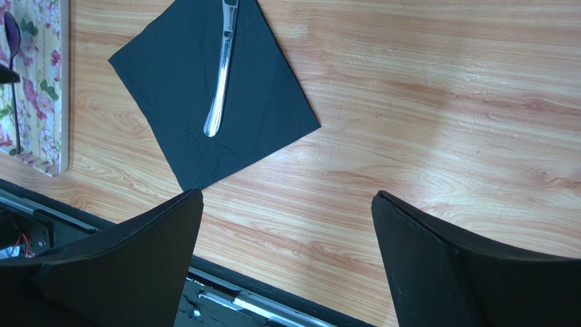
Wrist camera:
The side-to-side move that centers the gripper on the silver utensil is 7.1 cm left.
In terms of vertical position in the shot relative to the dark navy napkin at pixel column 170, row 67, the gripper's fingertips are further down.
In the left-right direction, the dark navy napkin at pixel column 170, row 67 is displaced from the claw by 13.6 cm left.
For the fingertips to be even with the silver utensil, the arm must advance 20.0 cm.
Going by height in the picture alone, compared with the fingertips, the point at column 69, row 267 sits lower.
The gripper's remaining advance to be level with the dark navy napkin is 22.1 cm.
